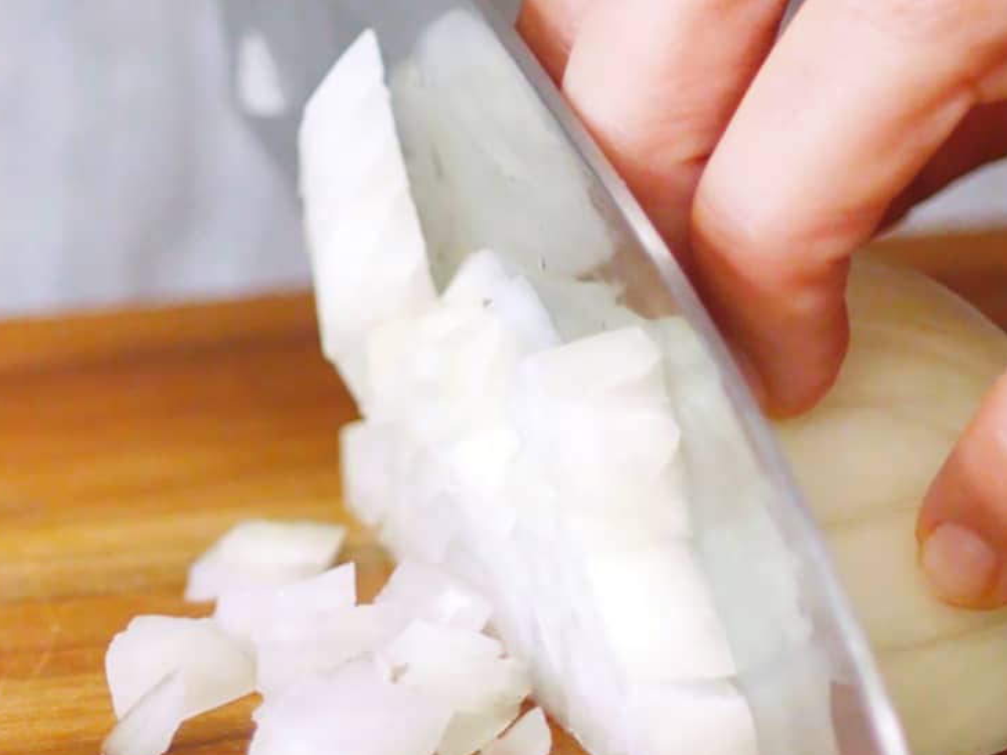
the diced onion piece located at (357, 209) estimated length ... 4.0 cm
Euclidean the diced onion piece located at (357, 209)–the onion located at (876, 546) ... 8.0 cm
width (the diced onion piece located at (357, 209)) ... 1.2 cm
